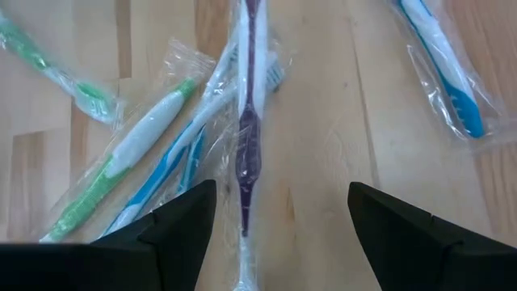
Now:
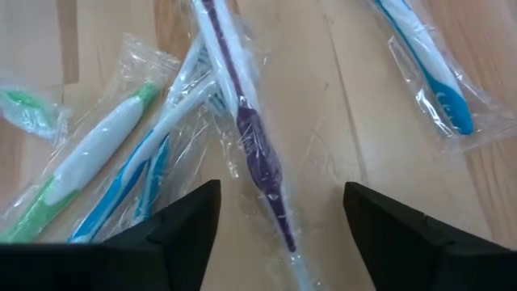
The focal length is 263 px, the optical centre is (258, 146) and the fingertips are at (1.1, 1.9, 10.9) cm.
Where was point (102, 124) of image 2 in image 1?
[150, 114]
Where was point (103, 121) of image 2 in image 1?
[151, 111]
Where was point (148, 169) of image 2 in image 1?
[188, 153]
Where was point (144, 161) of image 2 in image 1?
[184, 146]
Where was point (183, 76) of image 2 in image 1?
[218, 73]
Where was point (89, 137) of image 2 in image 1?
[139, 124]
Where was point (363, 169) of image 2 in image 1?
[373, 165]
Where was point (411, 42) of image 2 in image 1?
[430, 48]
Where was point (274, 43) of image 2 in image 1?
[299, 46]
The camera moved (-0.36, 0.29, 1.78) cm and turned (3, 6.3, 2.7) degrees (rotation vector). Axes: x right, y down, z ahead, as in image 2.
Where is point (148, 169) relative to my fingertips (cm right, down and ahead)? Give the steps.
Same point in image 1: (188, 153)
Lens distortion: small
Corrected for the turn = (188, 153) rotated by (-3, -6.3, -2.7) degrees = (156, 171)
Parallax in x = 156 - 148 = 8 px, too small to triangulate
Depth by eye ~ 11.4 cm
Right of the camera = (x - centre x) * depth / focal length = (148 - 258) * 11.4 / 263 = -4.8 cm
Down from the camera = (y - centre y) * depth / focal length = (169 - 146) * 11.4 / 263 = 1.0 cm
Offset = (right, down, depth) - fingertips = (-4.8, 1.0, 11.4) - (1.1, 1.9, 10.9) = (-5.9, -0.9, 0.5) cm
Between the fingers? no
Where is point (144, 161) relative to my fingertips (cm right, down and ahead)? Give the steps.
Same point in image 1: (184, 146)
Lens distortion: small
Corrected for the turn = (184, 146) rotated by (-3, -6.3, -2.7) degrees = (152, 164)
Parallax in x = 152 - 144 = 8 px, too small to triangulate
Depth by eye ~ 11.3 cm
Right of the camera = (x - centre x) * depth / focal length = (144 - 258) * 11.3 / 263 = -4.9 cm
Down from the camera = (y - centre y) * depth / focal length = (161 - 146) * 11.3 / 263 = 0.6 cm
Offset = (right, down, depth) - fingertips = (-4.9, 0.6, 11.3) - (1.1, 1.9, 10.9) = (-6.0, -1.3, 0.4) cm
Between the fingers? no
